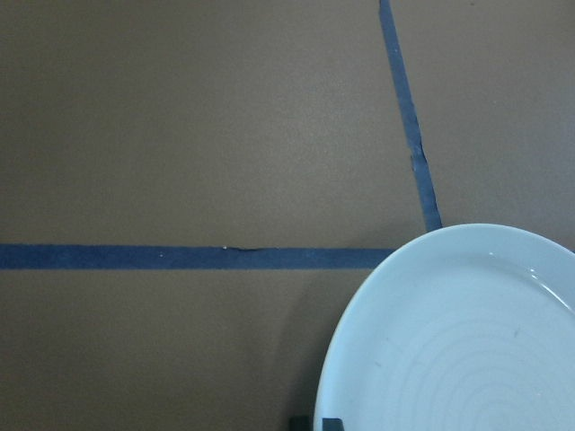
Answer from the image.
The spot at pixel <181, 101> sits 19.9 cm from the camera.
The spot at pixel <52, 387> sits 14.2 cm from the camera.
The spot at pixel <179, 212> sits 17.8 cm from the camera.
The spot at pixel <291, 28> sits 23.6 cm from the camera.
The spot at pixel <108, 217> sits 16.9 cm from the camera.
